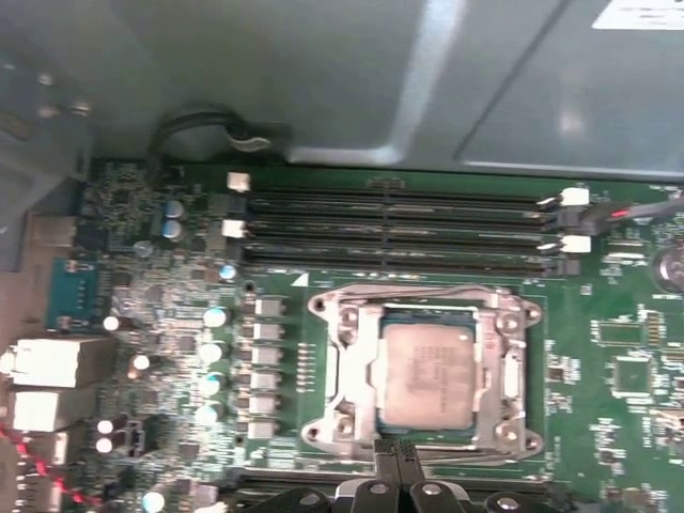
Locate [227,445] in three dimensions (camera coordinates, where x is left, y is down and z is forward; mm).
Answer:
(50, 79, 181)

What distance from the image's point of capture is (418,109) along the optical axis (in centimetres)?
14.4

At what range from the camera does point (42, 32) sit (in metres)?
0.11

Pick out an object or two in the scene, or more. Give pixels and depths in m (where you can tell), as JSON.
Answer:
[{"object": "silvery cpu cover", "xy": [351, 369], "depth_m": 0.178}, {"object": "grey case wall", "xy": [320, 76], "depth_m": 0.132}, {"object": "thin wire lever", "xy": [417, 292]}]

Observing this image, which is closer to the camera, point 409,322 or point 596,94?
point 596,94

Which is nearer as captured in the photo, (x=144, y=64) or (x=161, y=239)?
(x=144, y=64)

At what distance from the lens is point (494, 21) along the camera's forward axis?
9.7 centimetres

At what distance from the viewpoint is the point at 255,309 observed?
0.18 meters

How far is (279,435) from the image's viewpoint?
0.595ft

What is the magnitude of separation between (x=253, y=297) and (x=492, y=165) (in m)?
0.12

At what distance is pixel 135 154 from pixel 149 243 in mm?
41

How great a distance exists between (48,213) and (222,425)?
114mm

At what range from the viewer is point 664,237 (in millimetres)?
191

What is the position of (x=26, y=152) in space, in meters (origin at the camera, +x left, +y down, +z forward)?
(0.097, -0.033, 0.128)

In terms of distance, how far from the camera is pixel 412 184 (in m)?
0.19

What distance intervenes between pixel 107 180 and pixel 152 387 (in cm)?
9.7

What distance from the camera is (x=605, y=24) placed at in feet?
0.32

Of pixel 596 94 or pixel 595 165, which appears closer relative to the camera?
pixel 596 94
